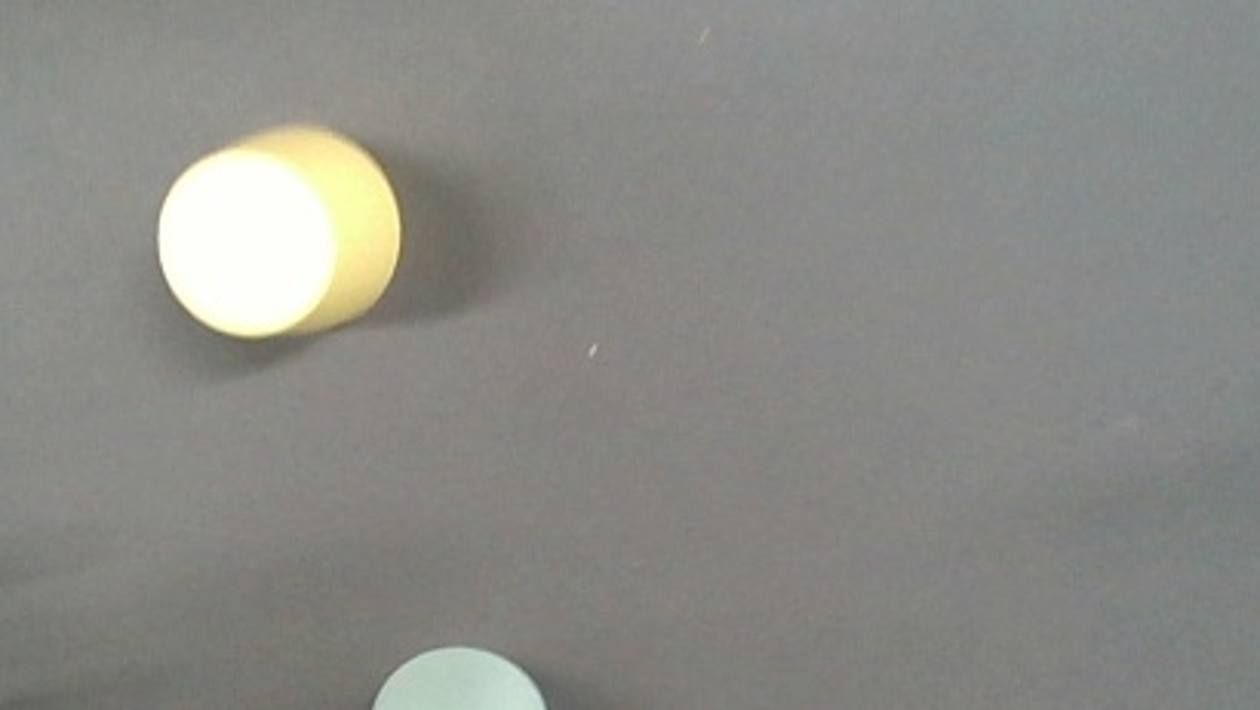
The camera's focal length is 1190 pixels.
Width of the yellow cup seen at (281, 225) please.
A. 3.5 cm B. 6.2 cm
B. 6.2 cm
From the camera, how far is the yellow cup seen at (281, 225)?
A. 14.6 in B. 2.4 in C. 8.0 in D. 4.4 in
A. 14.6 in
